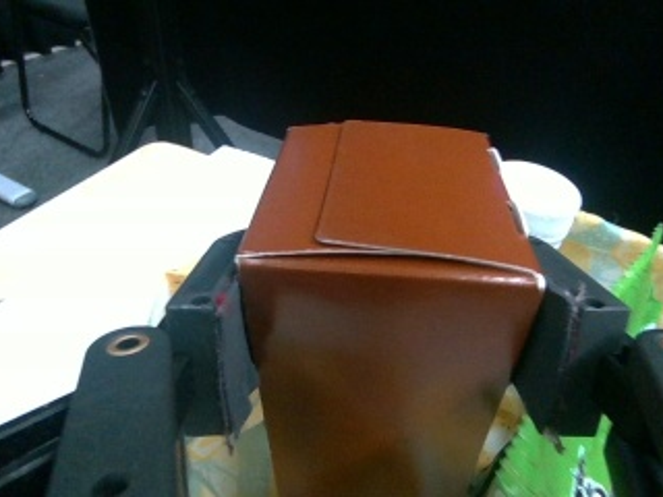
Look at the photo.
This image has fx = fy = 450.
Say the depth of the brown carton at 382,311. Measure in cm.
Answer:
Roughly 7.9 centimeters from the viewpoint.
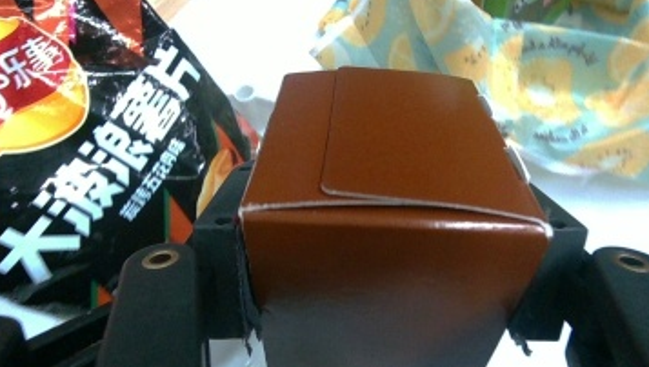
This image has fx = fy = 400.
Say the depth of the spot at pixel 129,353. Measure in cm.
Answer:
Roughly 5.3 centimeters from the viewpoint.
